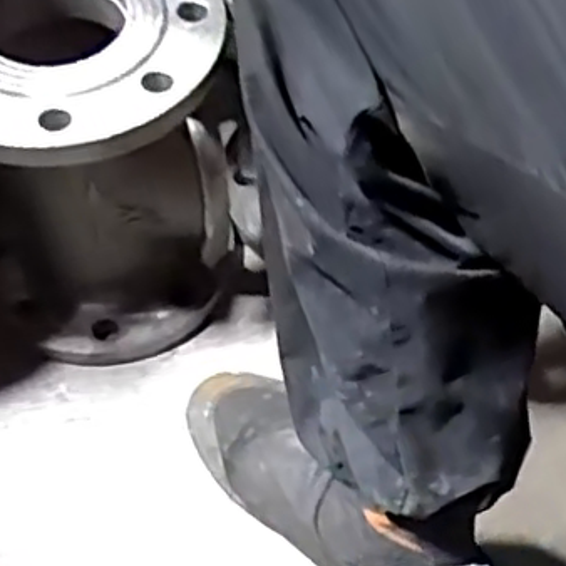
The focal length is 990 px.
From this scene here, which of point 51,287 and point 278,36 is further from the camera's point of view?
point 51,287

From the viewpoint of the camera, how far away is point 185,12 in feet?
1.999

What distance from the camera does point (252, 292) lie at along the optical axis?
759 mm

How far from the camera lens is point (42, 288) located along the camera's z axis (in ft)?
2.426

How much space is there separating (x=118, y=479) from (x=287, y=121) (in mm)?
365

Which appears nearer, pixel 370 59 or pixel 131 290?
pixel 370 59

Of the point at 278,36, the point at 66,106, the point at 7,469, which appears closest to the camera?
the point at 278,36

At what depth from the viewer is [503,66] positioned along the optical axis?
0.337 metres

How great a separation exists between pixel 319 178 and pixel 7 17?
1.040 ft

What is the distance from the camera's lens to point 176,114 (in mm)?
561

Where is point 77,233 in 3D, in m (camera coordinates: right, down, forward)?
(-0.147, -0.035, 0.718)

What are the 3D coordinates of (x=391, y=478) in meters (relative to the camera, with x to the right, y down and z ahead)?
(0.053, 0.096, 0.483)

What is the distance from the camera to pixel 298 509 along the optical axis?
58.1 cm

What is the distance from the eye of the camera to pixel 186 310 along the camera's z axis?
0.731m

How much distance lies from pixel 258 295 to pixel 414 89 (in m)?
0.419

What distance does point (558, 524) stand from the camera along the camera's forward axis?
2.136 feet

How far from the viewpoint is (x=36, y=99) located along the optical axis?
1.834 feet

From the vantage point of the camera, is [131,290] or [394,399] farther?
[131,290]

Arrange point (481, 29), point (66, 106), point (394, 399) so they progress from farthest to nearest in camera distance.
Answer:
point (66, 106) → point (394, 399) → point (481, 29)

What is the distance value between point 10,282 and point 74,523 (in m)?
0.202

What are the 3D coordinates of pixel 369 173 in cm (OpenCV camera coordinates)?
(3.3, -4.1, 38.2)

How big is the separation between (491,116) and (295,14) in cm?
8.3

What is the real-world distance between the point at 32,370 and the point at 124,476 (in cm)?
10.7
